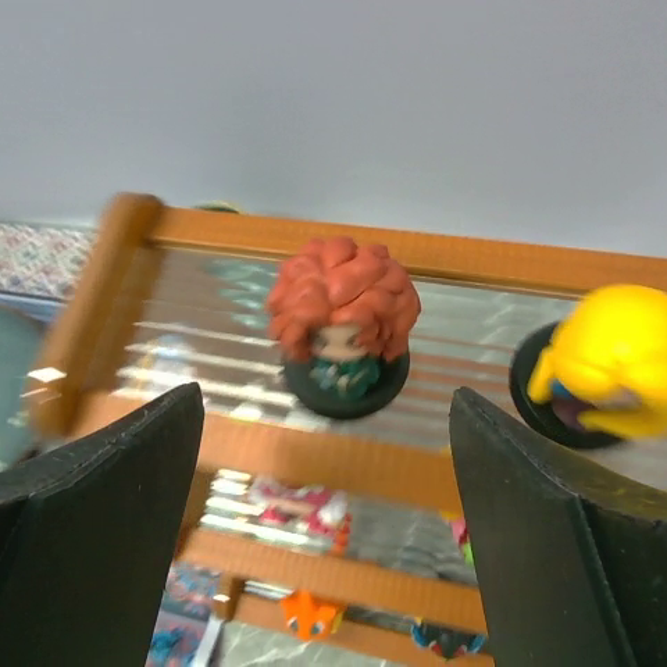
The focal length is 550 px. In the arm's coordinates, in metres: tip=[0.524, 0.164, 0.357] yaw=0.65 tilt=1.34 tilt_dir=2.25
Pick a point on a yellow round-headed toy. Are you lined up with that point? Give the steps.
Yellow round-headed toy: pixel (623, 364)
Where the gripper would land, going straight down: (344, 439)
Offset right in the picture ≈ 0.075 m
Offset up in the picture ≈ 0.002 m
Picture right, in the arm's axes = (cos(yaw), sin(yaw)) = (cos(0.65), sin(0.65)) = (0.796, 0.605)
Picture up, in the arm's axes = (-sin(yaw), cos(yaw)) = (-0.605, 0.796)
Move = offset right × picture right + offset up × picture up = 0.075 × (0.796, 0.605) + 0.002 × (-0.605, 0.796) = (0.058, 0.047) m
Target = tip + move = (0.524, 0.164) + (0.058, 0.047) = (0.582, 0.211) m
Distance to move = √(0.058² + 0.047²) = 0.075 m
Lined up (within 0.02 m)? 0.075 ≥ 0.02, so no
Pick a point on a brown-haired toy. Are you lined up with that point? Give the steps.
Brown-haired toy: pixel (345, 302)
Where the gripper would land, going straight down: (344, 439)
Offset right in the picture ≈ 0.007 m
Offset up in the picture ≈ 0.025 m
Picture right, in the arm's axes = (cos(yaw), sin(yaw)) = (cos(0.65), sin(0.65)) = (0.796, 0.605)
Picture up, in the arm's axes = (-sin(yaw), cos(yaw)) = (-0.605, 0.796)
Move = offset right × picture right + offset up × picture up = 0.007 × (0.796, 0.605) + 0.025 × (-0.605, 0.796) = (-0.010, 0.024) m
Target = tip + move = (0.524, 0.164) + (-0.010, 0.024) = (0.514, 0.188) m
Distance to move = √((-0.010)² + 0.024²) = 0.026 m
Lined up (within 0.02 m)? 0.026 ≥ 0.02, so no
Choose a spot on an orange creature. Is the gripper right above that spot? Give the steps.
Orange creature: pixel (313, 619)
Where the gripper would land, going straight down: (344, 439)
Offset right in the picture ≈ -0.051 m
Offset up in the picture ≈ -0.060 m
Picture right, in the arm's axes = (cos(yaw), sin(yaw)) = (cos(0.65), sin(0.65)) = (0.796, 0.605)
Picture up, in the arm's axes = (-sin(yaw), cos(yaw)) = (-0.605, 0.796)
Move = offset right × picture right + offset up × picture up = -0.051 × (0.796, 0.605) + (-0.060) × (-0.605, 0.796) = (-0.004, -0.079) m
Target = tip + move = (0.524, 0.164) + (-0.004, -0.079) = (0.520, 0.085) m
Distance to move = √((-0.004)² + (-0.079)²) = 0.079 m
Lined up (within 0.02 m)? 0.079 ≥ 0.02, so no
